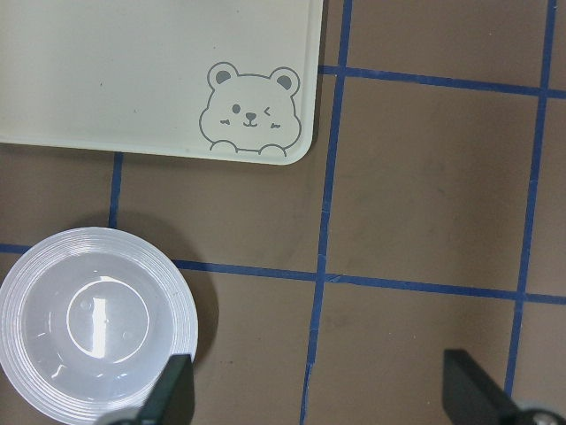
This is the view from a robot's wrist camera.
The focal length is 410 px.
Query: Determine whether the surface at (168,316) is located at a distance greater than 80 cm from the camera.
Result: no
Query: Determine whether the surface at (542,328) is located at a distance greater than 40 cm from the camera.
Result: yes
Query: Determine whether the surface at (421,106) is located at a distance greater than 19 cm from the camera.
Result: yes
